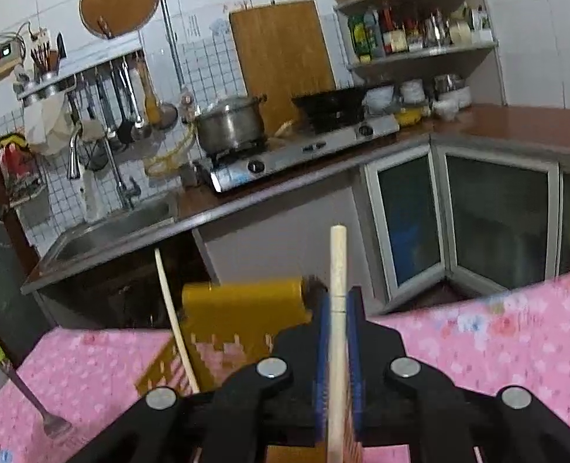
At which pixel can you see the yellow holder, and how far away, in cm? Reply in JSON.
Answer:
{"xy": [241, 305], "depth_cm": 27.5}

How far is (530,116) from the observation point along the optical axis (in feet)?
3.690

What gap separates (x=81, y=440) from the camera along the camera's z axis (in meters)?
0.345

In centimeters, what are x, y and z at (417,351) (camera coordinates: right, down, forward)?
(14.3, 13.6, 36.7)

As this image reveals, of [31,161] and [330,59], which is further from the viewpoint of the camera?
[330,59]

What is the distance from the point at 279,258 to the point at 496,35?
140.4 centimetres

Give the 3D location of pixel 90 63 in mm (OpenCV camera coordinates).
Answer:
(-822, -653, 1202)

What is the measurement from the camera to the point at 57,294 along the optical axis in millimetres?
1028

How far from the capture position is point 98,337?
55.8 centimetres

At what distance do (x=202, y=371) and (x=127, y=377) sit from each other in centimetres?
21.9

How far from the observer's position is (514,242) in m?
1.075

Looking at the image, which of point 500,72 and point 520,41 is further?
point 500,72

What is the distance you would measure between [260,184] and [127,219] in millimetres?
542

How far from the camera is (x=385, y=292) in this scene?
1.406 m

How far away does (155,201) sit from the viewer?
1394 mm

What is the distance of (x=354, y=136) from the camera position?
1.226m

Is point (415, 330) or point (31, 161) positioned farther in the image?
point (31, 161)

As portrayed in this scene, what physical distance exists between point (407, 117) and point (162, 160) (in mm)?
1049

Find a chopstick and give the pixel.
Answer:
(336, 346)
